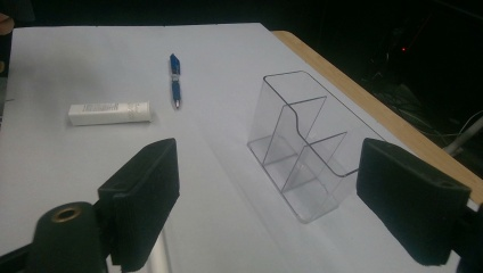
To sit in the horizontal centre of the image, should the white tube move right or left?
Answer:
Right.
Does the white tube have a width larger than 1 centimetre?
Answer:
Yes.
